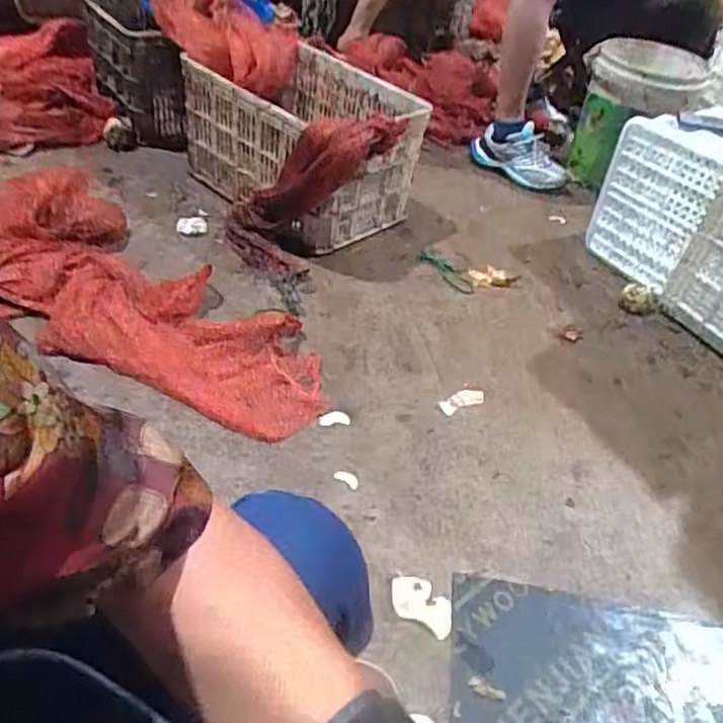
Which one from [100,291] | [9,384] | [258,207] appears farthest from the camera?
[258,207]

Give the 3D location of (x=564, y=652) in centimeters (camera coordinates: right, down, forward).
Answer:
(17.6, 25.3, 57.1)

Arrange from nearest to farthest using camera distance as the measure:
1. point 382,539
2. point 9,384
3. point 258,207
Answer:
1. point 9,384
2. point 382,539
3. point 258,207

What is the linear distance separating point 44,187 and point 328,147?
58.8 centimetres

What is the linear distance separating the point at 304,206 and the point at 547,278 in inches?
22.21

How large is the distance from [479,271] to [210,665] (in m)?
1.263

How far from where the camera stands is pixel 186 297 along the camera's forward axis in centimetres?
117.7

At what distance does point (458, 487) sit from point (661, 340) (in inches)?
24.22

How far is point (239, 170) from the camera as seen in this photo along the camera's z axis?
153.1 centimetres

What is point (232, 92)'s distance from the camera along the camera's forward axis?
1420mm

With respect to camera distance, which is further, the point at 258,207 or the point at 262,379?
the point at 258,207

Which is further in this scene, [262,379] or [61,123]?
[61,123]

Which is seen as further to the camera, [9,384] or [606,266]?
[606,266]

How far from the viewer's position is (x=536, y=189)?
5.890ft

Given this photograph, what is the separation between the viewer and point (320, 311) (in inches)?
51.33

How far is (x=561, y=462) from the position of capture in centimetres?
109.2

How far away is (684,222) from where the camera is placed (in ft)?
4.475

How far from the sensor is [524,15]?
158.8cm

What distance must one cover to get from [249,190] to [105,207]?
0.312 m

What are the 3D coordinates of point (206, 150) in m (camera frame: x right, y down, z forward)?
(-0.374, -0.509, 1.583)

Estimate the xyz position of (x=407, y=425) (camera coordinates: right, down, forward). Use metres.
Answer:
(0.078, 0.109, 1.117)

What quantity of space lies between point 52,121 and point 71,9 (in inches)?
13.39

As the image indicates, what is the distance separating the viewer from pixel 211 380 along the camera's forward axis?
3.680ft
